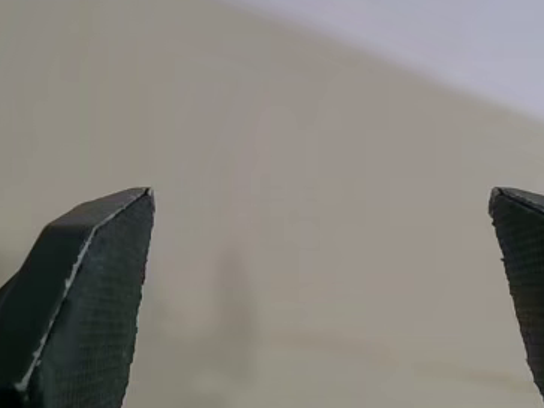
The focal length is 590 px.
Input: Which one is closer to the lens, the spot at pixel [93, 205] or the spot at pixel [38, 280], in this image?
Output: spot at pixel [38, 280]
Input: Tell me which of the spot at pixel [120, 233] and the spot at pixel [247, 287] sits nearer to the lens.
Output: spot at pixel [120, 233]
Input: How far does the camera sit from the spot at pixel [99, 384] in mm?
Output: 78
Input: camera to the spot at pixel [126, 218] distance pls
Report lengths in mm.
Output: 90
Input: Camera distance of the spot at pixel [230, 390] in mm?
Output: 260
